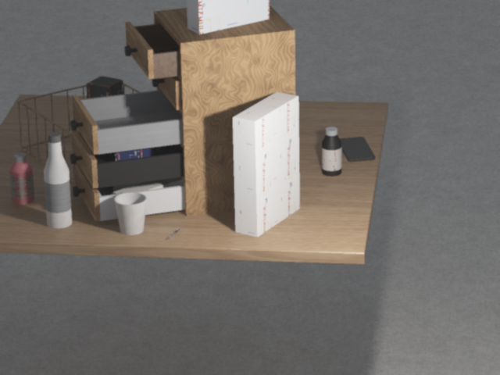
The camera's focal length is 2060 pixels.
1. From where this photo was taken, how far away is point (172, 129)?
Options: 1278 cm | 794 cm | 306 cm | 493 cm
493 cm
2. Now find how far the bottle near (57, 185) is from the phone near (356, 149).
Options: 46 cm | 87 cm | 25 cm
87 cm
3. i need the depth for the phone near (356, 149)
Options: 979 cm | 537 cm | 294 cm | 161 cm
537 cm
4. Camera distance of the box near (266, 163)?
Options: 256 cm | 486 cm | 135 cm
486 cm
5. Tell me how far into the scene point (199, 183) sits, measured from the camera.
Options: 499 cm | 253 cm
499 cm
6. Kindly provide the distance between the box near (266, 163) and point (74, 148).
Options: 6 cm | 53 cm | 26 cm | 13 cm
53 cm
